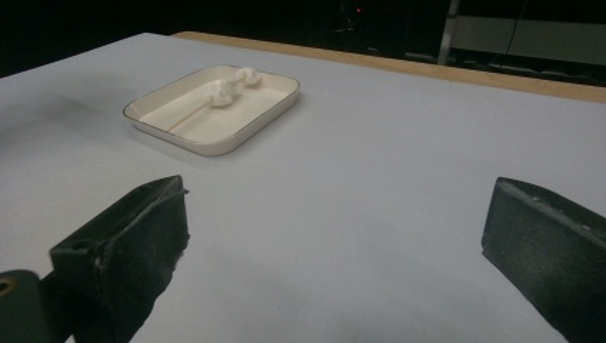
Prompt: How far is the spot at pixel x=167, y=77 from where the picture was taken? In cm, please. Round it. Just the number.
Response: 44

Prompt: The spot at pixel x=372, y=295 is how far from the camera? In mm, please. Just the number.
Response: 167

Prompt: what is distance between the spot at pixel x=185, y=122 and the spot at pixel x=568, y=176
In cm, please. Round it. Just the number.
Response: 34

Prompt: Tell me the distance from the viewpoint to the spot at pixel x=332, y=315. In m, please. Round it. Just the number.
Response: 0.16

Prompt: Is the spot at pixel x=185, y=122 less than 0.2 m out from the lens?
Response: No.

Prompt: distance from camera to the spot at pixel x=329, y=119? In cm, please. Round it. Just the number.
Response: 32

